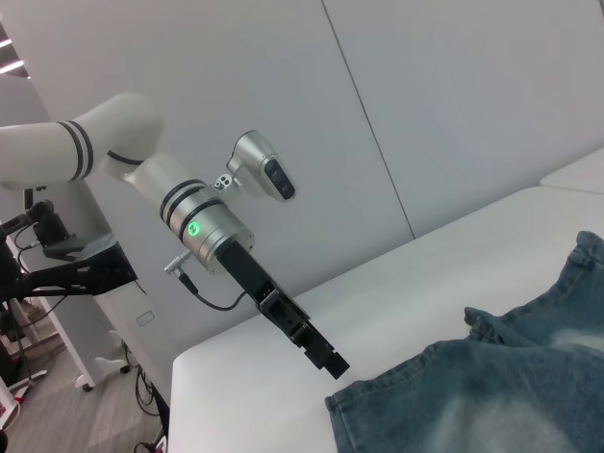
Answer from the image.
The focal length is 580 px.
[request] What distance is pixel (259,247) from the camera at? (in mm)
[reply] 848 mm
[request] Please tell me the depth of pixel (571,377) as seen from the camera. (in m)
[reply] 0.377 m
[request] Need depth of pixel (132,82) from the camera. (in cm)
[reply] 77.7 cm
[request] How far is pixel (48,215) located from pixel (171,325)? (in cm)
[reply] 114.5 cm
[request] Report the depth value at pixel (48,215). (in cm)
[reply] 180.9 cm
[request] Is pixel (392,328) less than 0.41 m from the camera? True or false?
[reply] false
